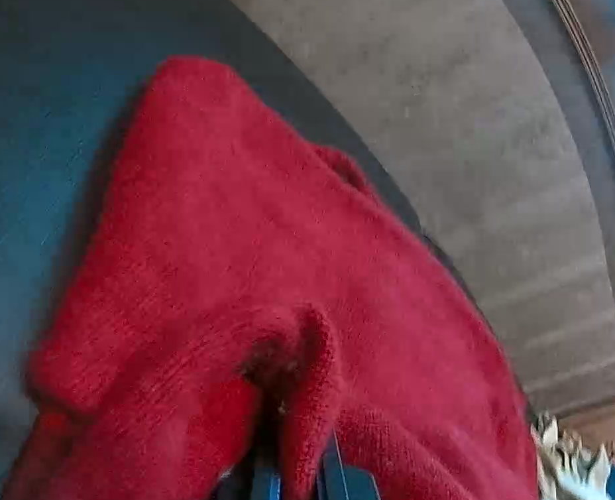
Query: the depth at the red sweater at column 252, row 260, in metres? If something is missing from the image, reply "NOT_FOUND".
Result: 0.16 meters
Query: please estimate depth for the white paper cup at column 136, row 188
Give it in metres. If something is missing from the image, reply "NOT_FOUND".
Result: NOT_FOUND
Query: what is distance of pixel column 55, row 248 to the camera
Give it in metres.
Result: 0.11 meters
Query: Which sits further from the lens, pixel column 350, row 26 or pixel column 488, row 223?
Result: Pixel column 488, row 223
